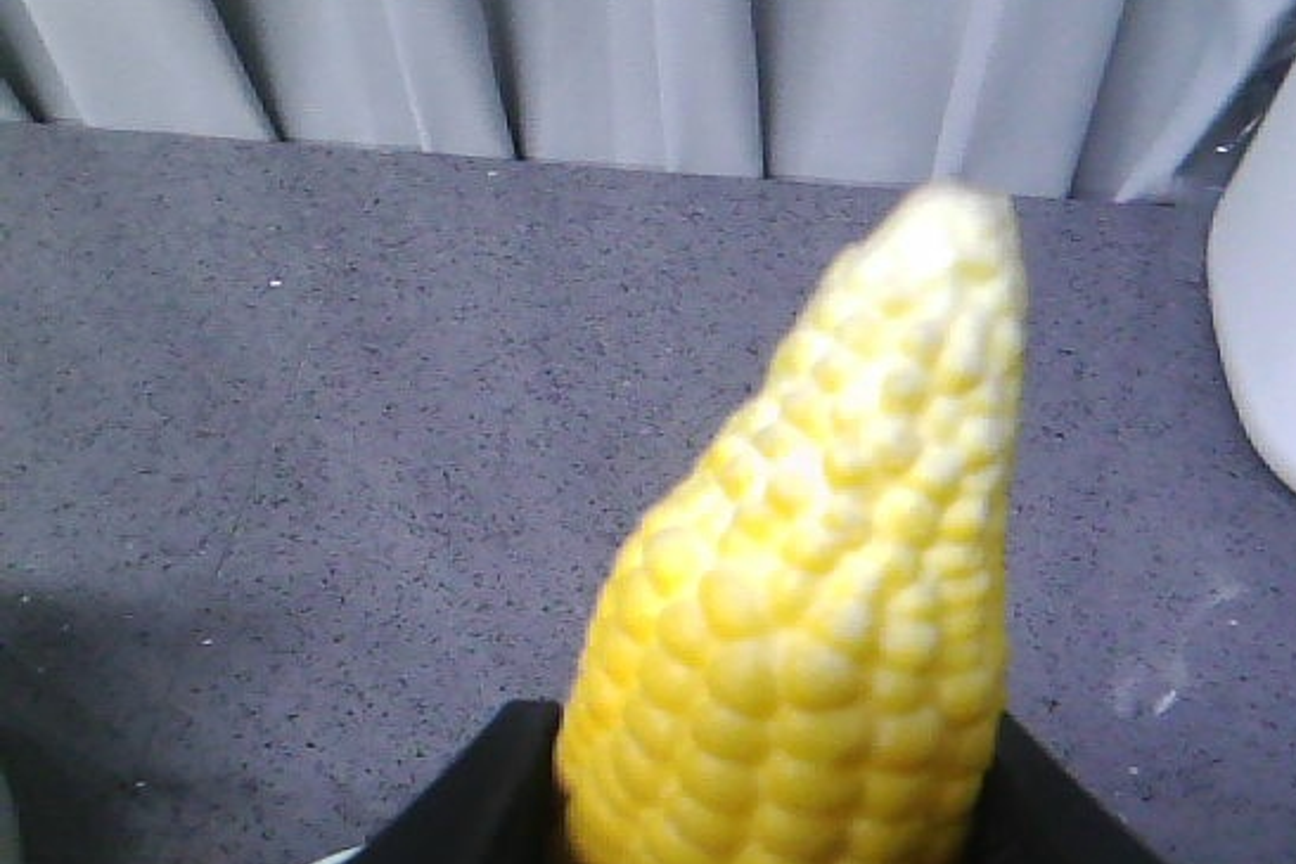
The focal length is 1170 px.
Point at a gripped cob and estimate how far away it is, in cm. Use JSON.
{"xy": [787, 699], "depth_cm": 9.5}
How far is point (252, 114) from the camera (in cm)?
60.3
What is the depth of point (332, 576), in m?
0.48
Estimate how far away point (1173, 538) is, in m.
0.49
